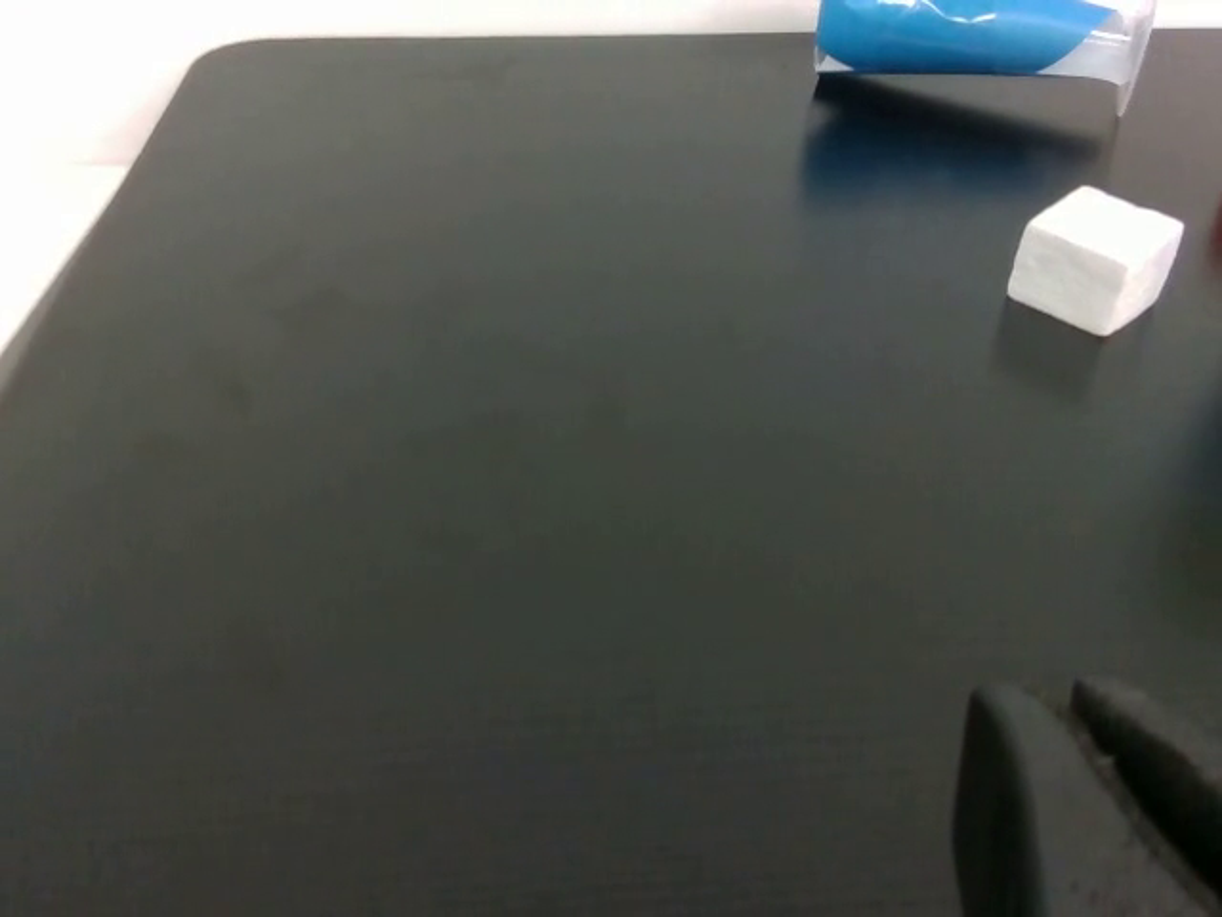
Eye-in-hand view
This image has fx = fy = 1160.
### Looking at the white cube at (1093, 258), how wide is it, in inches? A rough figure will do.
2 in or so.

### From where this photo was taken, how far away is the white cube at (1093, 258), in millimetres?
Depth: 358 mm.

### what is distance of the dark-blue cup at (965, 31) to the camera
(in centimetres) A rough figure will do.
Roughly 49 cm from the viewpoint.

